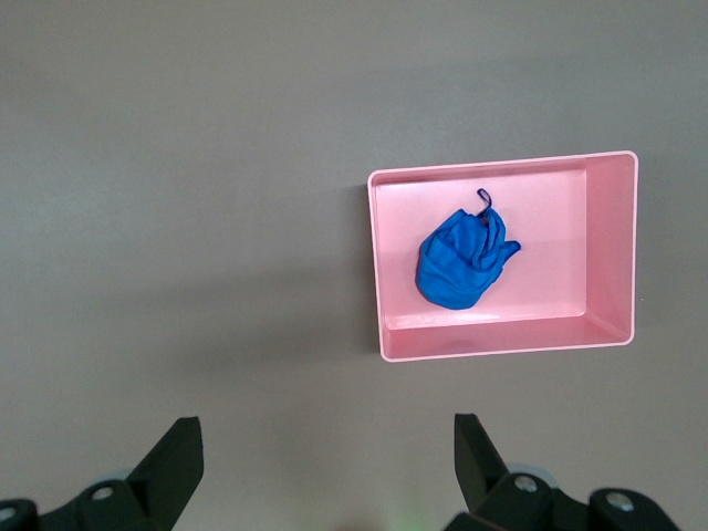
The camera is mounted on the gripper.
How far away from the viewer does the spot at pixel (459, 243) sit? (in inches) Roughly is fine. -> 24 in
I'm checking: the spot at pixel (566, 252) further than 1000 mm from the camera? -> No
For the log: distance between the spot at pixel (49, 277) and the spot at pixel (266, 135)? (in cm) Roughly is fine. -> 40 cm
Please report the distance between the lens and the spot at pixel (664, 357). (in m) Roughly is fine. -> 0.64 m
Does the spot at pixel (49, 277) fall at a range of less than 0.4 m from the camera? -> No
